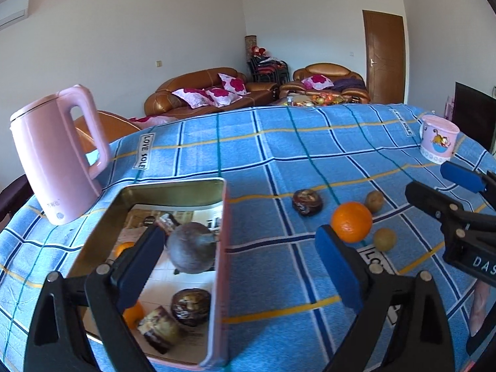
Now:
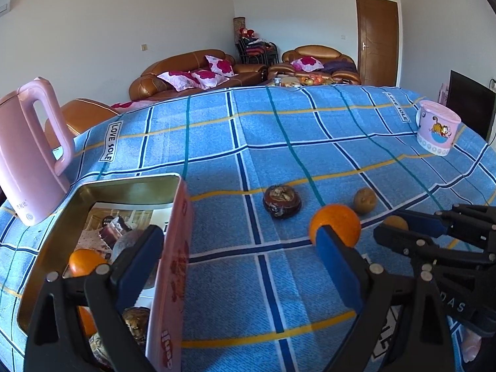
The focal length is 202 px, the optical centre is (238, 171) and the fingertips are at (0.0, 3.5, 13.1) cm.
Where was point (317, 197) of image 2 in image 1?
[335, 199]
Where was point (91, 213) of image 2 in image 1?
[131, 214]
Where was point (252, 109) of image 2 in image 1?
[275, 127]
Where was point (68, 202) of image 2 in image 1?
[108, 203]
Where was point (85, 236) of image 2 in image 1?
[126, 234]
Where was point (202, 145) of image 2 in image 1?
[233, 157]
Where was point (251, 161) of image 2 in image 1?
[278, 171]
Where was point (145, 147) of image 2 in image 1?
[179, 158]
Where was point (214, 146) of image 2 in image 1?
[244, 159]
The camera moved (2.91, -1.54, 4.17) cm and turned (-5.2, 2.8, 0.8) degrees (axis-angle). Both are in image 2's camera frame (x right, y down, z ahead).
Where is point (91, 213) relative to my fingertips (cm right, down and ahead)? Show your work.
Match in image 1: (131, 214)
Lens distortion: too large to triangulate
Depth ≈ 21.0 cm
Right of the camera ≈ -19.5 cm
Down from the camera ≈ 5.6 cm
Offset = (right, down, depth) - fingertips = (-19.5, 5.6, 21.0) - (0.0, 3.5, 13.1) = (-19.5, 2.1, 7.9) cm
Is that point where the fingertips would close? no
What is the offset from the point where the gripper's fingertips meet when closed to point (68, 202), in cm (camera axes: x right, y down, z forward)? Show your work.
Match in image 1: (108, 203)
Lens distortion: too large to triangulate
Depth ≈ 17.1 cm
Right of the camera ≈ -19.9 cm
Down from the camera ≈ 3.6 cm
Offset = (right, down, depth) - fingertips = (-19.9, 3.6, 17.1) - (0.0, 3.5, 13.1) = (-19.9, 0.1, 4.0) cm
Is that point where the fingertips would close? no
